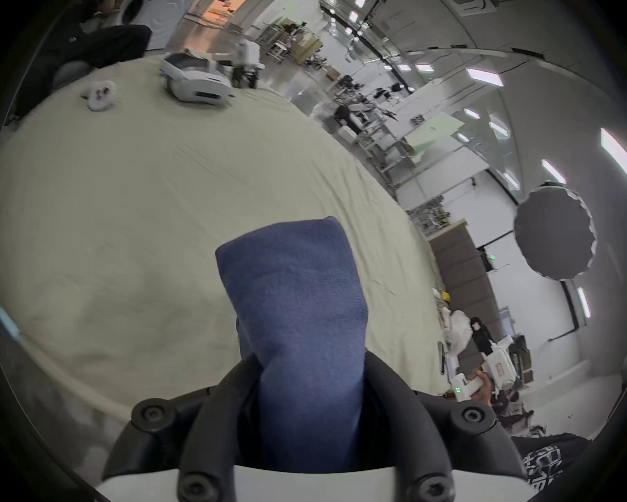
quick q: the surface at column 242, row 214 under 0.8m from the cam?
yep
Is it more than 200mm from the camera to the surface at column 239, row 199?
yep
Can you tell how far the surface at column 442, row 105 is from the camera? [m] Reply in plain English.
The camera is separated from the surface at column 442, row 105 by 3.789m.
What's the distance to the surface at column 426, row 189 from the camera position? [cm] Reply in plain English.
The surface at column 426, row 189 appears at a camera distance of 284.6cm.
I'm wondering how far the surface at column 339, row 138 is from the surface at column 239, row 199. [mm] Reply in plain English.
The distance from the surface at column 239, row 199 to the surface at column 339, row 138 is 3245mm.
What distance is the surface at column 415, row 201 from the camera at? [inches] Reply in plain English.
Looking through the camera, the surface at column 415, row 201 is about 115.4in away.
